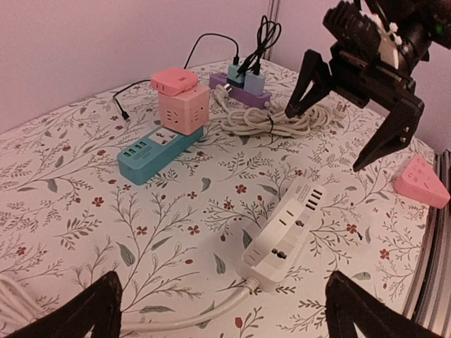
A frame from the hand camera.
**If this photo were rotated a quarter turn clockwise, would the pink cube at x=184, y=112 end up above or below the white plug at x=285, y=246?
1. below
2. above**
2.

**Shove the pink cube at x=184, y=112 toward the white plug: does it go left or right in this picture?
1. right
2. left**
1.

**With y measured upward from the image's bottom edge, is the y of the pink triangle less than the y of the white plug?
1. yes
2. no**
2.

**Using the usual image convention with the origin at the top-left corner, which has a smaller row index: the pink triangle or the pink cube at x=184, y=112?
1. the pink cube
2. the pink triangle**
1.

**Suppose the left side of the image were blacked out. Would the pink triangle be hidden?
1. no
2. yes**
1.

